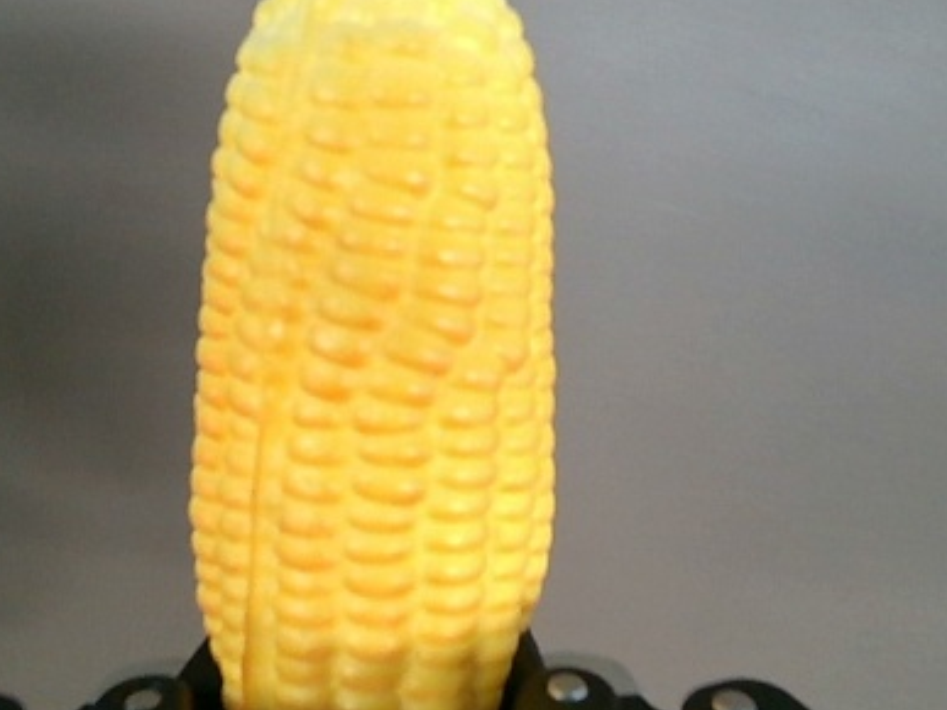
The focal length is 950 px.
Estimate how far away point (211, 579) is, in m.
0.120
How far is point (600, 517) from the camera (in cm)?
38.6
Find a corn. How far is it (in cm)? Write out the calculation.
Position in the image: (370, 510)
Edge pixels: (205, 291), (550, 297)
Size in the image = sqrt((550 - 205)^2 + (297 - 291)^2) = 345 px
True size: about 4.2 cm
Distance = focal length * true size / size in the image = 950 * 4.2 / 345 = 11.6 cm
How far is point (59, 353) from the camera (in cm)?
35.6
